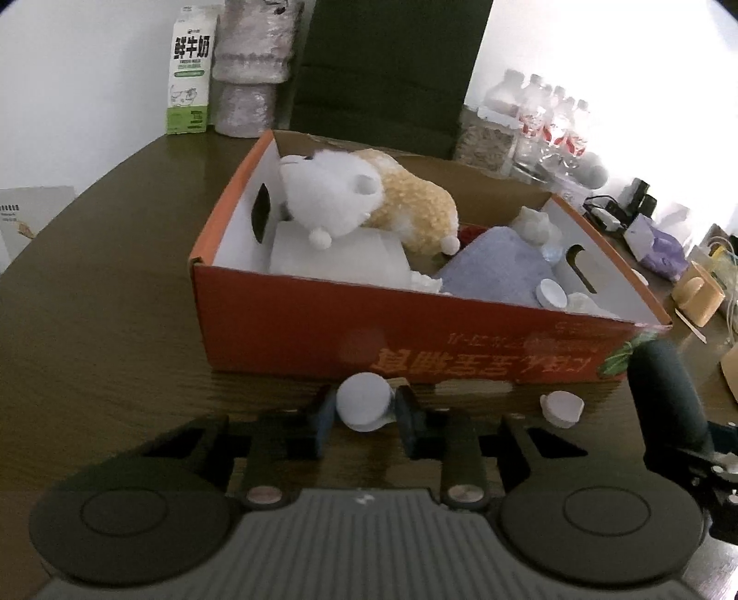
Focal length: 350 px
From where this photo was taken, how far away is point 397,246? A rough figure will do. About 22 cm
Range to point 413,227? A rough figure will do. About 23 cm
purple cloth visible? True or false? True
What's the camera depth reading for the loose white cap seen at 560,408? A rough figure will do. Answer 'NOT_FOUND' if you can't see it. About 19 cm
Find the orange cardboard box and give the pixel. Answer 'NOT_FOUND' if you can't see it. 369,323
